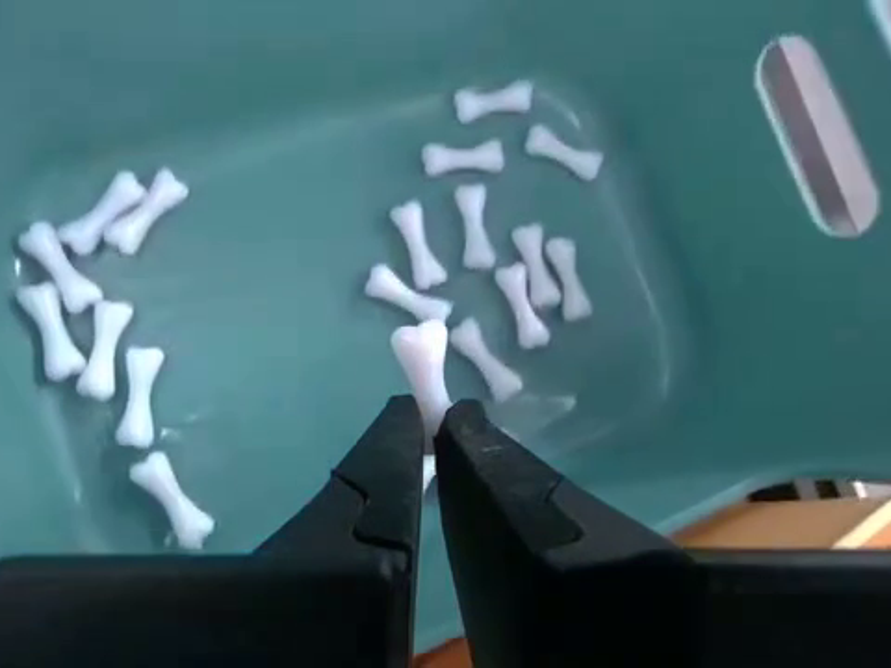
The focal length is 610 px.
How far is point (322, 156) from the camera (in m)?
0.171
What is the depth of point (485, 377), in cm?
16.9
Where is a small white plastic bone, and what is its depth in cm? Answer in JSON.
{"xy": [153, 474], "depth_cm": 14.9}
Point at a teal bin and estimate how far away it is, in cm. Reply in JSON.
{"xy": [767, 362], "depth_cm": 15.7}
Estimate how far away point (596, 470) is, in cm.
16.8
